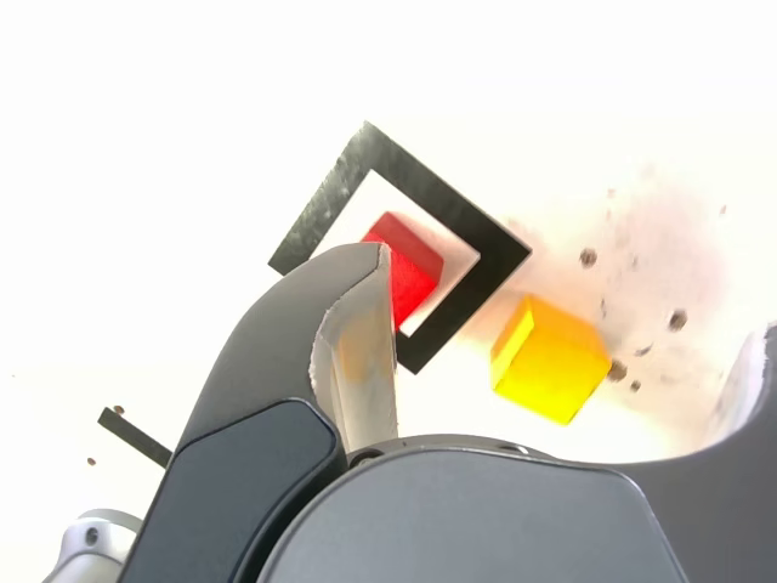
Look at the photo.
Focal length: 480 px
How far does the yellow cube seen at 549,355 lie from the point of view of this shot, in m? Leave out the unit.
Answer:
0.211
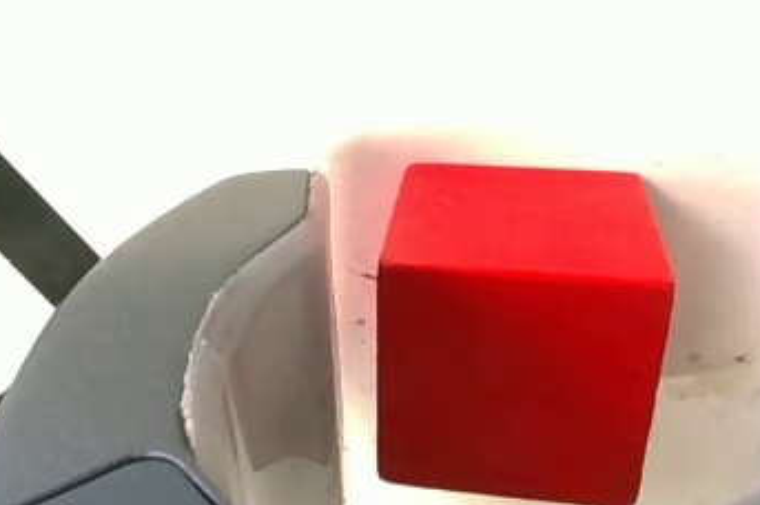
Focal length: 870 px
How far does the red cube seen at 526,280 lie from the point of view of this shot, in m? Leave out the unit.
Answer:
0.116
